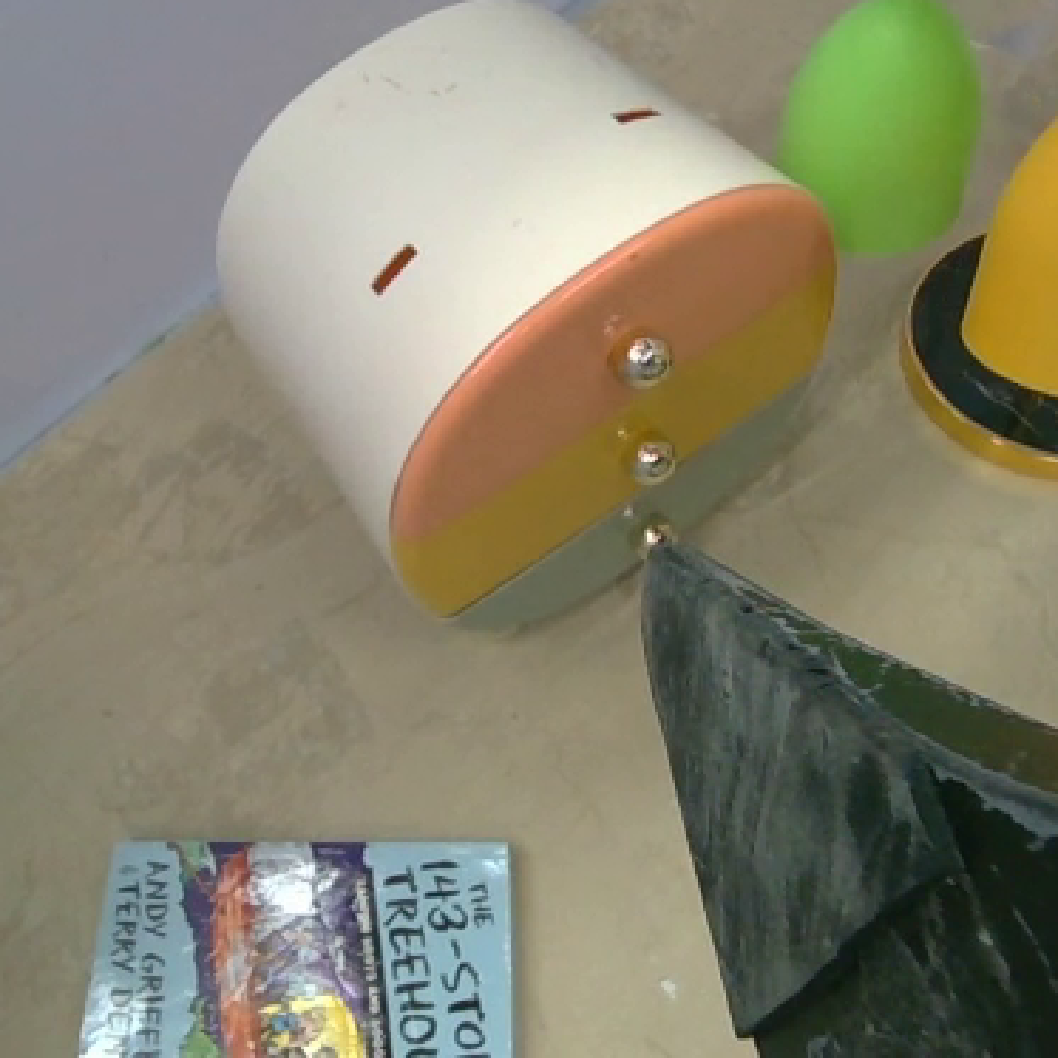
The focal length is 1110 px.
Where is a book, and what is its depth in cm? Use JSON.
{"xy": [239, 945], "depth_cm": 50.9}
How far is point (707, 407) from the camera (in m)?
0.480
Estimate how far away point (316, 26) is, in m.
0.704
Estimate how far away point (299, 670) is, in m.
0.597
